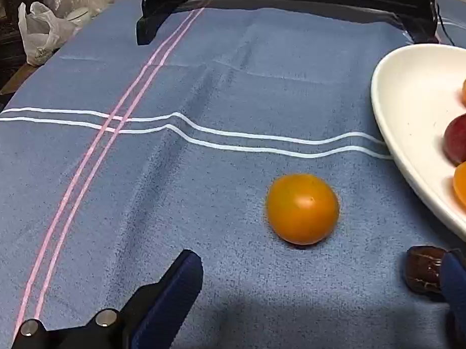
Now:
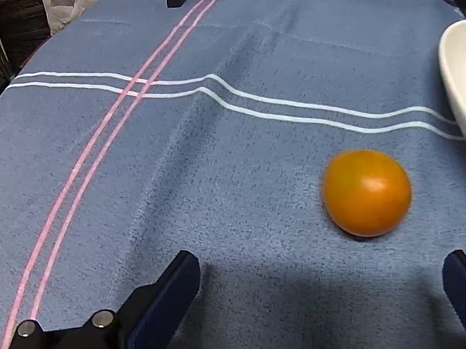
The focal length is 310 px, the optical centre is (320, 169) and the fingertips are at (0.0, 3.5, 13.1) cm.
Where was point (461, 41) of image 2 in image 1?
[397, 67]
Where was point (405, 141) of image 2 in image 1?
[340, 163]
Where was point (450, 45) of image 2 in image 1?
[384, 73]
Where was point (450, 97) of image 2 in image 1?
[378, 123]
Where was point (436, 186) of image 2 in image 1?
[368, 200]
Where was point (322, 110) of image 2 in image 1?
[270, 140]
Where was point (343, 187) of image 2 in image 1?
[280, 206]
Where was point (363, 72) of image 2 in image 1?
[309, 102]
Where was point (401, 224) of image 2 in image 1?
[334, 234]
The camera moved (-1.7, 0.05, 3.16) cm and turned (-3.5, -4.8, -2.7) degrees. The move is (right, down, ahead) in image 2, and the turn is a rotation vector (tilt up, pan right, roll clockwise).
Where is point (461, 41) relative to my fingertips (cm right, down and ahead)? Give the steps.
Same point in image 1: (397, 67)
Lens distortion: too large to triangulate
Estimated depth ≈ 20.7 cm
Right of the camera ≈ 10.9 cm
Down from the camera ≈ -10.0 cm
Offset = (right, down, depth) − fingertips = (10.9, -10.0, 20.7) − (0.0, 3.5, 13.1) = (10.9, -13.5, 7.6) cm
Would closing now pinch that exact spot? no
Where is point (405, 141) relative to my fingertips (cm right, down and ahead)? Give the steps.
Same point in image 1: (340, 163)
Lens distortion: small
Corrected for the turn = (340, 163) rotated by (3.5, 4.8, 2.7) degrees = (367, 145)
Shift in x = 367 − 405 = -38 px
Pixels from centre = 367 − 320 = 47 px
Depth = (focal length × move right − pixels from centre × move ahead) ÷ shift = (310 × (-1.7) − 47 × 3.16) ÷ (-38) = (-527 − 148.52) ÷ (-38) = -675.52 ÷ (-38) = 17.8 cm
Right of the camera ≈ 5.0 cm
Down from the camera ≈ -1.7 cm
Offset = (right, down, depth) − fingertips = (5.0, -1.7, 17.8) − (0.0, 3.5, 13.1) = (5.0, -5.2, 4.7) cm
Would closing now pinch that exact spot? no
